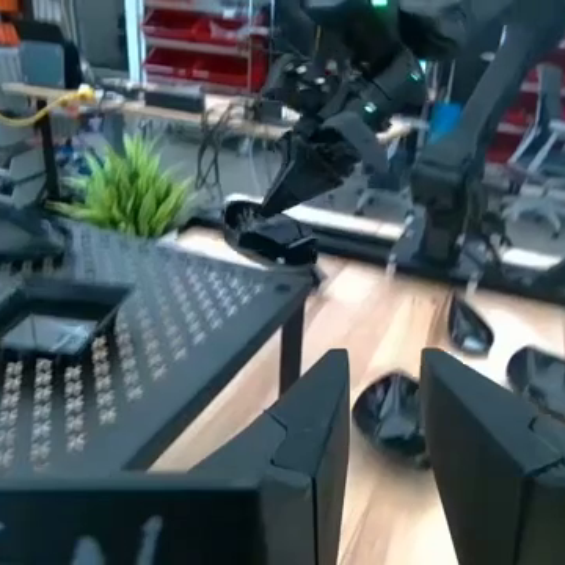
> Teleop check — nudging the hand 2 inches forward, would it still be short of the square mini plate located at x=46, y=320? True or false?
true
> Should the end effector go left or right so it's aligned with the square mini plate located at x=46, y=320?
It's left for the square mini plate located at x=46, y=320.
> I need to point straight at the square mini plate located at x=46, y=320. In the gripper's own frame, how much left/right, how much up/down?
The alignment correction needed for the square mini plate located at x=46, y=320 in the gripper frame is 6.2 inches to the left and 1.8 inches down.
